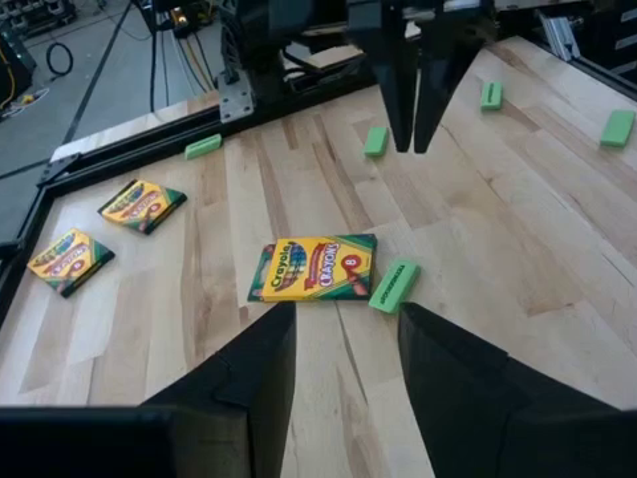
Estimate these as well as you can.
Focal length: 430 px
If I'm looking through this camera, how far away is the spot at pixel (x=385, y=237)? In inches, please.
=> 16.1 in.
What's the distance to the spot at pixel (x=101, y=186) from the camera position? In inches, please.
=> 24.2 in.
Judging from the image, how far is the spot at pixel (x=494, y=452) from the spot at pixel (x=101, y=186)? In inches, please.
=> 26.0 in.
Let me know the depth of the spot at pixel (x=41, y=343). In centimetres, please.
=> 42.3 cm.
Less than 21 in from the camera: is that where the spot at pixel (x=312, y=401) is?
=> Yes.
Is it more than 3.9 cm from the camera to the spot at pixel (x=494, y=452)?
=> Yes.
